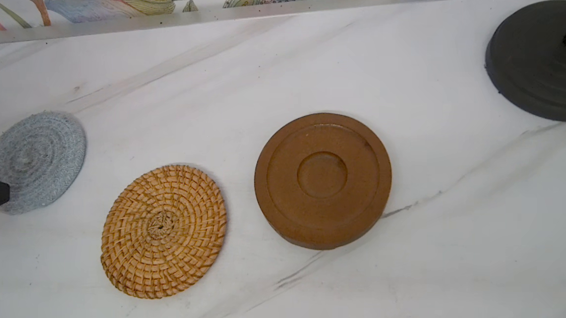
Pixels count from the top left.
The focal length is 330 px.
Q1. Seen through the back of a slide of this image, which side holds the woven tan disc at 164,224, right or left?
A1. right

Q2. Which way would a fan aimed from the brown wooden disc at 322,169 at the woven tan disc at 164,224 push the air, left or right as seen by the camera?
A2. left

